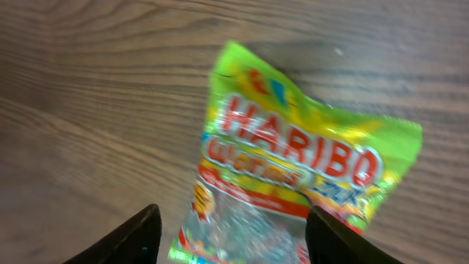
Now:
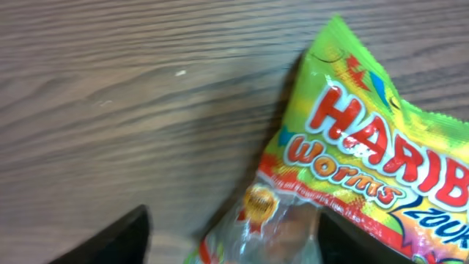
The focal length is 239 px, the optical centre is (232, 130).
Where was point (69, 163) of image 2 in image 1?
[191, 97]
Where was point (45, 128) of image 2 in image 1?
[178, 58]
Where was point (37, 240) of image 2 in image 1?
[138, 154]
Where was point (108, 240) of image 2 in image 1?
on the gripper
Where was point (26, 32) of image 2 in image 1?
out of view
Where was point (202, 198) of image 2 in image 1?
hidden
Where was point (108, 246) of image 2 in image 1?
on the gripper
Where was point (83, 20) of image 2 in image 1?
out of view
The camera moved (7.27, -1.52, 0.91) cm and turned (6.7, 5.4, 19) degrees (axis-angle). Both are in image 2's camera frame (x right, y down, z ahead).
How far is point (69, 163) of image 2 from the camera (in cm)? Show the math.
Same point in image 1: (191, 97)
Lens distortion: small
With the camera's turn undone = (191, 97) rotated by (-6.7, -5.4, -19) degrees = (164, 143)
Parallax in x = 164 - 69 = 95 px
Pixels from centre = 164 - 232 = -68 px
Depth = (focal length * move right - pixels from centre * move ahead) / parallax = (239 * 7.27 - (-68) * 0.91) / 95 = (1737.53 - (-61.88)) / 95 = 1799.41 / 95 = 18.9 cm
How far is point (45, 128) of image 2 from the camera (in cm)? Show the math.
Same point in image 1: (178, 58)
Lens distortion: small
With the camera's turn undone = (178, 58) rotated by (-6.7, -5.4, -19) degrees = (139, 111)
Parallax in x = 139 - 45 = 94 px
Pixels from centre = 139 - 232 = -93 px
Depth = (focal length * move right - pixels from centre * move ahead) / parallax = (239 * 7.27 - (-93) * 0.91) / 94 = (1737.53 - (-84.63)) / 94 = 1822.16 / 94 = 19.4 cm
